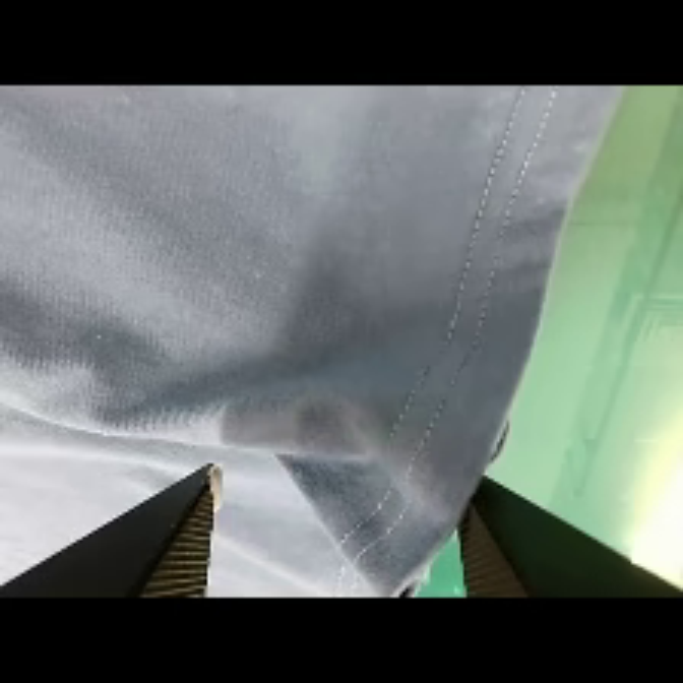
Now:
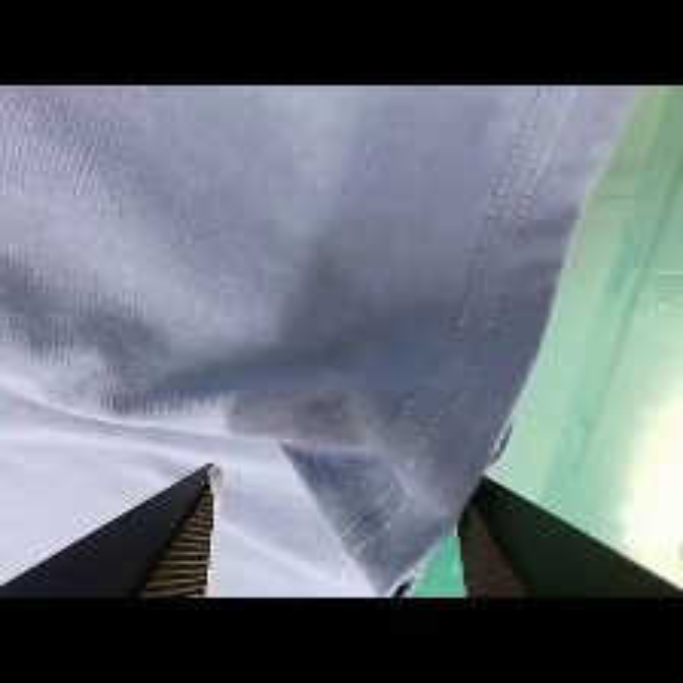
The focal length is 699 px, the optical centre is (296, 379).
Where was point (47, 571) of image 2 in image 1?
on the gripper
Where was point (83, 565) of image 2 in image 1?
on the gripper
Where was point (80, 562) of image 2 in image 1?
on the gripper
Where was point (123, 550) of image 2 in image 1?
on the gripper
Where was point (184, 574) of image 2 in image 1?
on the gripper
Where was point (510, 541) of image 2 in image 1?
on the gripper
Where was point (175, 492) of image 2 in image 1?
on the gripper
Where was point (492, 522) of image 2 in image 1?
on the gripper
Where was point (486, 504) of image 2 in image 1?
on the gripper
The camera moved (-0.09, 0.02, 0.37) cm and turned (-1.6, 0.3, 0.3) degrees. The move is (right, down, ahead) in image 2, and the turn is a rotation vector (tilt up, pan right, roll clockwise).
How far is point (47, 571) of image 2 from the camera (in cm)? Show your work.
Same point in image 1: it moves with the camera, so can't triangulate
Depth: about 11.2 cm
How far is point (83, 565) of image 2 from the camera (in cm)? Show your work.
Same point in image 1: it moves with the camera, so can't triangulate
Depth: about 11.4 cm
